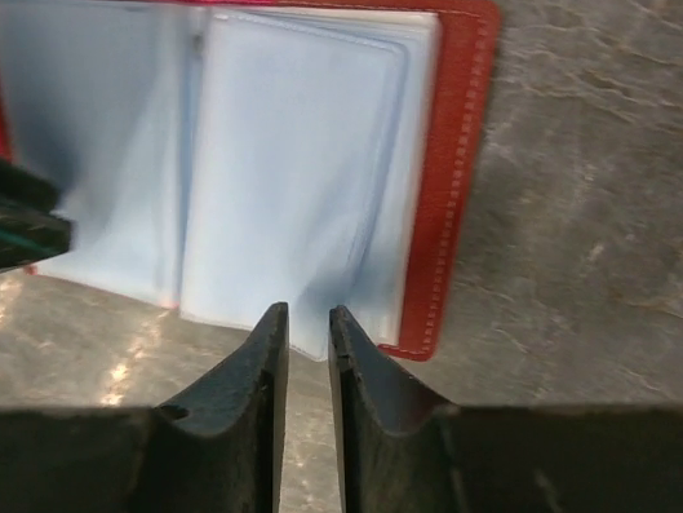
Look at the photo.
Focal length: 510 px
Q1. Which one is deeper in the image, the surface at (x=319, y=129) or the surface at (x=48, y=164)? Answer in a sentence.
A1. The surface at (x=48, y=164), it's more distant.

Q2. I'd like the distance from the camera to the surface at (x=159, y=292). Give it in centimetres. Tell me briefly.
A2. 17.5 centimetres or so.

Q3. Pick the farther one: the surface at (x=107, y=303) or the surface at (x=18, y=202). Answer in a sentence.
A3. The surface at (x=107, y=303) is further.

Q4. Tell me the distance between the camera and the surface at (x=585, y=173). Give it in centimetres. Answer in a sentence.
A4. I'd estimate 13.7 centimetres.

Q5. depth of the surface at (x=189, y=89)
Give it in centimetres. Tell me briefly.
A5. Roughly 14.9 centimetres from the viewpoint.

